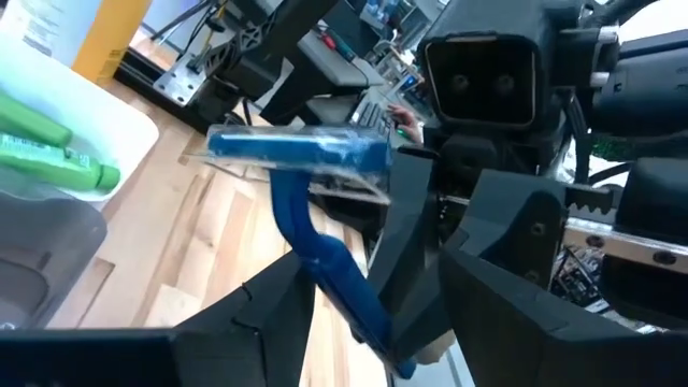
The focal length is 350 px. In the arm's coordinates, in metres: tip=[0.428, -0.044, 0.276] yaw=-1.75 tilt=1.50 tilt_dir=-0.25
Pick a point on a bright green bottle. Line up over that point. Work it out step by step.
Bright green bottle: pixel (66, 168)
Spot straight below the gripper: below the image
Error right in the image ≈ -0.166 m
Error up in the image ≈ 0.202 m
Image right, in the arm's axes = (cos(yaw), sin(yaw)) = (cos(-1.75), sin(-1.75)) = (-0.178, -0.984)
Image up, in the arm's axes = (-sin(yaw), cos(yaw)) = (0.984, -0.178)
Move = error right × image right + error up × image up = -0.166 × (-0.178, -0.984) + 0.202 × (0.984, -0.178) = (0.228, 0.127) m
Goal = tip + move = (0.428, -0.044) + (0.228, 0.127) = (0.656, 0.083) m
Distance to move = √(0.228² + 0.127²) = 0.261 m
Lined up already (within 0.02 m)? 0.261 ≥ 0.02, so no
